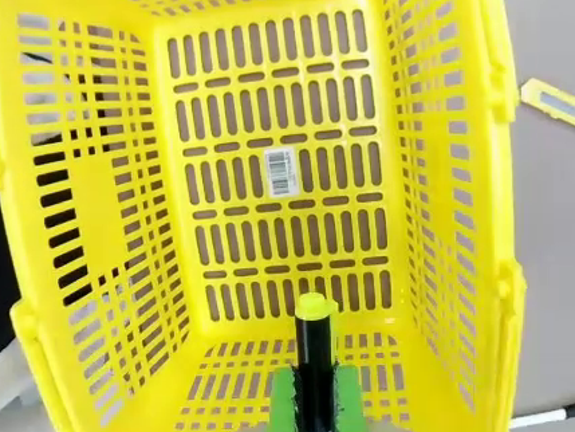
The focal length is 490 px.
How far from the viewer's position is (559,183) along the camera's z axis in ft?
1.221

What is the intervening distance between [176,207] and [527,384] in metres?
0.367

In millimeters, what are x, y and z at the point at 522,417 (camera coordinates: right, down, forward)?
(234, 198, 415)

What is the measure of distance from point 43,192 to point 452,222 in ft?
0.755

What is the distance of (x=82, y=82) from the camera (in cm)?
29.3

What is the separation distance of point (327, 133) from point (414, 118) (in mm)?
89

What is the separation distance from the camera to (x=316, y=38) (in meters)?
0.366

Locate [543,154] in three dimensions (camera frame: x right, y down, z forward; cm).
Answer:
(21.5, -5.4, 36.9)

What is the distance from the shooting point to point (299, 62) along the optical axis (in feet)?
1.218

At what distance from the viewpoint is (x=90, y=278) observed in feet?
0.936

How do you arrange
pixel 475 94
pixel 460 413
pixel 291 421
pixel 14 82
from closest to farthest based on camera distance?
1. pixel 291 421
2. pixel 475 94
3. pixel 14 82
4. pixel 460 413

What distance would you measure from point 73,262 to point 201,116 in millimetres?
172

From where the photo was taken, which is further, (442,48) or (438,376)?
(438,376)

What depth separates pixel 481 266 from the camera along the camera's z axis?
0.220m

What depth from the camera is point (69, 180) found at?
273 millimetres

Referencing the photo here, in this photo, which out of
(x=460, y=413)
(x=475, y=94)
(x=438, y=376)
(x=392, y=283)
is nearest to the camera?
(x=475, y=94)

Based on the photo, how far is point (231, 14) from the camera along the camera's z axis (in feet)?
1.207

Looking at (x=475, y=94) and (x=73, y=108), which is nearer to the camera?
(x=475, y=94)

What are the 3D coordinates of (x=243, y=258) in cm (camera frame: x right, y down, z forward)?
(-3.7, 3.5, 40.8)

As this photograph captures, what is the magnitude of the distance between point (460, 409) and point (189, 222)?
0.853ft

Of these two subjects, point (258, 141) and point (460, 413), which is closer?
point (460, 413)

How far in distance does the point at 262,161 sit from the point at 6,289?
229 millimetres

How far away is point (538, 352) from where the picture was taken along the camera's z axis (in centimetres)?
40.3
